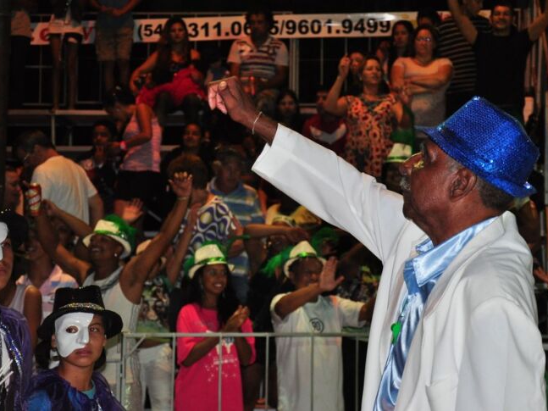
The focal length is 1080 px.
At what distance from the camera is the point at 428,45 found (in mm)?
10383

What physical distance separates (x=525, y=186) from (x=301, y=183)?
0.90 m

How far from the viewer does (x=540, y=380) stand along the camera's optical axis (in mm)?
2869

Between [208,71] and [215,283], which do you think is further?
[208,71]

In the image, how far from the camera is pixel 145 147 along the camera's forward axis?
1051cm

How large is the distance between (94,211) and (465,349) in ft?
22.4

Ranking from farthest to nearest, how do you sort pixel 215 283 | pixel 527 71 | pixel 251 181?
pixel 527 71 > pixel 251 181 > pixel 215 283

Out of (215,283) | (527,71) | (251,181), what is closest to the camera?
(215,283)

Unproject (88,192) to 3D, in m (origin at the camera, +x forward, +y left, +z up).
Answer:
(9.30, 1.60, 0.11)

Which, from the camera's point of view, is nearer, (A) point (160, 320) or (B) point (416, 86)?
(A) point (160, 320)

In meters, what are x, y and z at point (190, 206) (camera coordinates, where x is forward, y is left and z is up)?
(8.30, 0.64, -0.01)

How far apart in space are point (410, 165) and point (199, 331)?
156 inches

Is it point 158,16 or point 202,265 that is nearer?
point 202,265

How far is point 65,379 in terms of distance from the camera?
5.27 m

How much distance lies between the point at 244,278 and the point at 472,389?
18.6 feet

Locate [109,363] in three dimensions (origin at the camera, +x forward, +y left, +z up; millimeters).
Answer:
(6841, 1041, -1003)

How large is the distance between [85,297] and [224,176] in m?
3.69

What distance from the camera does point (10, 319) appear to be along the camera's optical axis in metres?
5.02

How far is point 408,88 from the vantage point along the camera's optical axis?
33.3ft

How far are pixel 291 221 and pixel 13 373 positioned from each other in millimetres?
4272

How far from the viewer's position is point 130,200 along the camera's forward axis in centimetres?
1010

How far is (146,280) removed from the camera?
306 inches

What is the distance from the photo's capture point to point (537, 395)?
2838 millimetres
